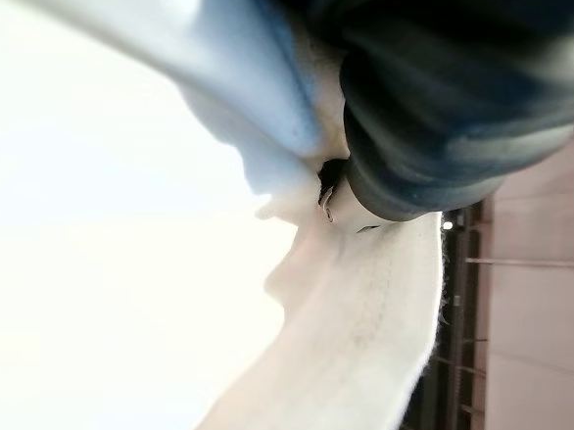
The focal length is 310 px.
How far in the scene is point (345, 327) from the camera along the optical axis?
0.290 feet

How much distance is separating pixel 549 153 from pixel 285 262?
0.222 feet

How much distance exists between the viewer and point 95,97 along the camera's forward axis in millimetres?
78

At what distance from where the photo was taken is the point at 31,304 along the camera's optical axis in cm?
7.4

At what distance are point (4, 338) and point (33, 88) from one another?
0.06 metres

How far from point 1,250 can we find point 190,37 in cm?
6.6

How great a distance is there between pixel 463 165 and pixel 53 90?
0.09 metres

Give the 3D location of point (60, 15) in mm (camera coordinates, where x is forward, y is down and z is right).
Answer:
(70, -43, -49)

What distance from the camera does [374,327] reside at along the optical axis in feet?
0.28

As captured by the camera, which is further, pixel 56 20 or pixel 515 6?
pixel 56 20

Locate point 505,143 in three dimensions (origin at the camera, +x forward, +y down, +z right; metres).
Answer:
(0.050, -0.012, 0.036)

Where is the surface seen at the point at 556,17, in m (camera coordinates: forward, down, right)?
(0.034, -0.022, 0.031)

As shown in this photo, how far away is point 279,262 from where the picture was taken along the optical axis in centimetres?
9.4

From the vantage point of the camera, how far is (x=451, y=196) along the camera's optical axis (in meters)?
0.07

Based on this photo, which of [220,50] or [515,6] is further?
[220,50]

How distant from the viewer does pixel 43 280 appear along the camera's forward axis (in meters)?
0.07

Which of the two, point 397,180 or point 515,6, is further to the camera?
point 397,180

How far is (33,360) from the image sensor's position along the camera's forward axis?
2.86 inches

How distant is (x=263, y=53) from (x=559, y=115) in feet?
0.20

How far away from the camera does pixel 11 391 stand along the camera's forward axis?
2.73 inches
